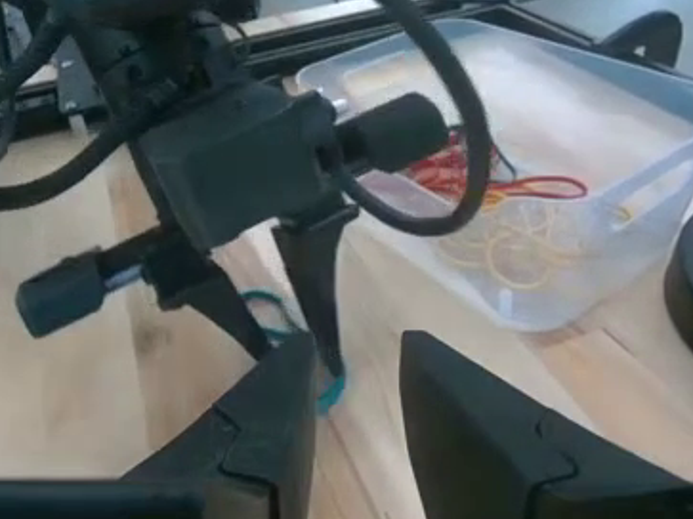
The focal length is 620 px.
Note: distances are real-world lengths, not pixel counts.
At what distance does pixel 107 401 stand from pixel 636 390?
0.235 metres

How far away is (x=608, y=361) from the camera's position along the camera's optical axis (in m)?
0.287

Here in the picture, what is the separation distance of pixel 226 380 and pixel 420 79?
34.7 cm

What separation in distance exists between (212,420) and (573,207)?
0.710ft

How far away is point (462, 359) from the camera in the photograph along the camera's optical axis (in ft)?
0.313

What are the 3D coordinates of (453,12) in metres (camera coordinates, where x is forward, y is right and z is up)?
(0.626, 0.106, 0.248)

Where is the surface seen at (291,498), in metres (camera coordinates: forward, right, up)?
(0.070, -0.006, -0.027)

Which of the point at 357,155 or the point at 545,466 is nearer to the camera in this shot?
the point at 545,466

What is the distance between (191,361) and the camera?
0.983 feet

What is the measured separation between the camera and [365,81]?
0.531 m

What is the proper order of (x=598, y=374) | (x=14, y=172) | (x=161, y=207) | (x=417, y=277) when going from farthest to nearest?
(x=14, y=172) → (x=417, y=277) → (x=598, y=374) → (x=161, y=207)

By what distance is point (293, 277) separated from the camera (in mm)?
268

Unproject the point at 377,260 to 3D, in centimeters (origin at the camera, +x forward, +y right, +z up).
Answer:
(35.2, 1.7, 0.0)

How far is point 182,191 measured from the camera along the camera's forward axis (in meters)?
0.185

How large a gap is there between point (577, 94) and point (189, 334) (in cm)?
34.9

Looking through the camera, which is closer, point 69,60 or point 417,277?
point 417,277

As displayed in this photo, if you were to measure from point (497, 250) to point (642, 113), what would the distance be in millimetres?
208

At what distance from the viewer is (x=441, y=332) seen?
12.05 inches

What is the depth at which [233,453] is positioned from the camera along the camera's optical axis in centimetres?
6.4

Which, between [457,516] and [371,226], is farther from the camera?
[371,226]

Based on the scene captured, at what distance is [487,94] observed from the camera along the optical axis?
50.4 cm

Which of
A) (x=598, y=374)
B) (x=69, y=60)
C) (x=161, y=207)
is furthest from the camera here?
(x=69, y=60)

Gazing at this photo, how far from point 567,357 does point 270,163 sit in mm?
175
